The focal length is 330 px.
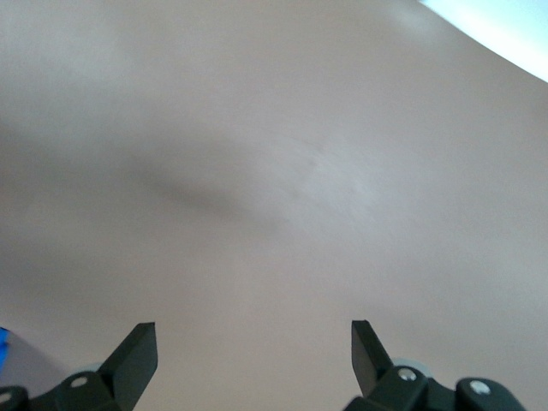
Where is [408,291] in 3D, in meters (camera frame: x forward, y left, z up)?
(0.457, -0.184, -0.117)

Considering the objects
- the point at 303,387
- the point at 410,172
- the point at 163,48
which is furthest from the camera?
the point at 303,387

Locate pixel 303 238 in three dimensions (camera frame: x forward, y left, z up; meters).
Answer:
(0.438, -0.036, -0.042)

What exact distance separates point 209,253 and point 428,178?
11.95 inches

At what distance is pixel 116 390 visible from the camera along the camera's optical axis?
0.11 meters

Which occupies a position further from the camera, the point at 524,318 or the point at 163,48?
the point at 524,318

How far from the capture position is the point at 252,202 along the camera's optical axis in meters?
0.43

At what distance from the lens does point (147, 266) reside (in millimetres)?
433

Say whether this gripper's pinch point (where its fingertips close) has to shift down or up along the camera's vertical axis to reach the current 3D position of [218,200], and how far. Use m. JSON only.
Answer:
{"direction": "up", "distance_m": 0.067}

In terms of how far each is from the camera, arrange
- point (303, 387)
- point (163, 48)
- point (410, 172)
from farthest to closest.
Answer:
1. point (303, 387)
2. point (410, 172)
3. point (163, 48)

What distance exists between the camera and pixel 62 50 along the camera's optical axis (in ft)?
1.27

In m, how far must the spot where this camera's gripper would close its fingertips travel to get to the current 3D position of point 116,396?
0.07

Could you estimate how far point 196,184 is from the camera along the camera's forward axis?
420mm

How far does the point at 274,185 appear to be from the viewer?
0.42 metres

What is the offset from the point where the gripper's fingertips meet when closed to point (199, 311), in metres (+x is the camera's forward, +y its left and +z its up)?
(0.283, 0.093, -0.081)

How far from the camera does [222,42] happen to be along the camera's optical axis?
394mm

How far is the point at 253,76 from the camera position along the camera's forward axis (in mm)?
402

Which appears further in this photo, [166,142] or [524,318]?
[524,318]

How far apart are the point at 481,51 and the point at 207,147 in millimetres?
361

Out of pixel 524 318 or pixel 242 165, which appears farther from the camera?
pixel 524 318

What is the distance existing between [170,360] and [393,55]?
49.5cm

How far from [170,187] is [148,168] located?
0.117ft

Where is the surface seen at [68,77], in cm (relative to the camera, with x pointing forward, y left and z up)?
(39.2, 24.9, 15.5)

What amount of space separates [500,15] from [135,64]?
447 millimetres

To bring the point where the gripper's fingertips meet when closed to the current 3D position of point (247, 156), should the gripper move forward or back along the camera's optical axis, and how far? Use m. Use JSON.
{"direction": "forward", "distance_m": 0.254}

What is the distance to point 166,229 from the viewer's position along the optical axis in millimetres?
427

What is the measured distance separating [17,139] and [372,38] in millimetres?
450
